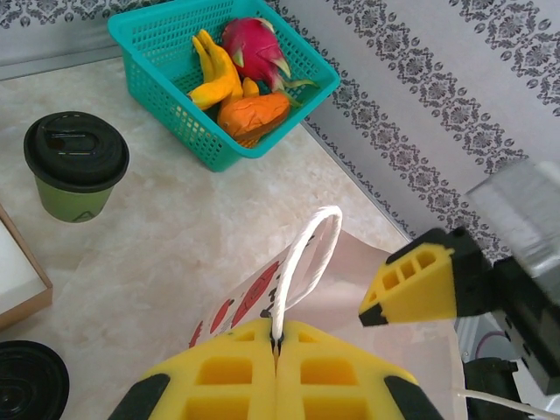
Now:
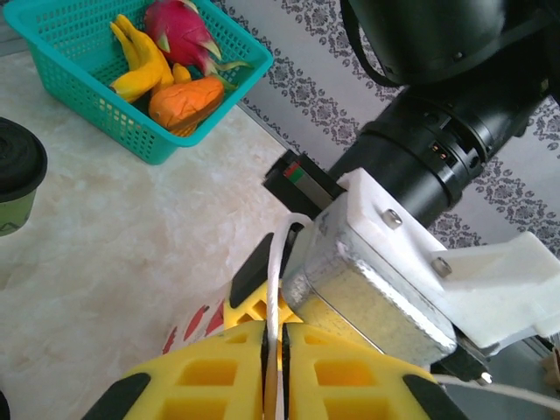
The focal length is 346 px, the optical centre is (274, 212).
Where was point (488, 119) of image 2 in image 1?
moved
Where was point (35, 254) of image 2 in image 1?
[104, 242]
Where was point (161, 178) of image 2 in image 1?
[221, 184]
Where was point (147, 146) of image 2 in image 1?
[213, 153]
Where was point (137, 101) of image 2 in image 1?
[208, 111]
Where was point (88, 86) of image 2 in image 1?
[170, 93]
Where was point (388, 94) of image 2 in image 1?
[454, 124]
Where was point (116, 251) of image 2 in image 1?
[174, 249]
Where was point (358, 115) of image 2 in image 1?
[419, 143]
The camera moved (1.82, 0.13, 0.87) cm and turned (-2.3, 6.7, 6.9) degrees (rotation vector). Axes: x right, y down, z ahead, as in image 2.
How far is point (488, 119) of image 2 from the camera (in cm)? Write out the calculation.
Same point in image 1: it moved, so can't triangulate
Depth by eye ≈ 15.2 cm
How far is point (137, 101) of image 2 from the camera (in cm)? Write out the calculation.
Same point in image 1: (208, 111)
Lens distortion: small
With the camera's turn undone = (208, 111) rotated by (2.3, -6.7, -6.9) degrees = (151, 104)
Disparity in x = 151 − 137 = 14 px
Pixels from centre = 151 − 274 = -123 px
Depth = (focal length × move right − pixels from centre × move ahead) ÷ disparity = (346 × 1.82 − (-123) × 0.87) ÷ 14 = (629.72 − (-107.01)) ÷ 14 = 736.73 ÷ 14 = 52.6 cm
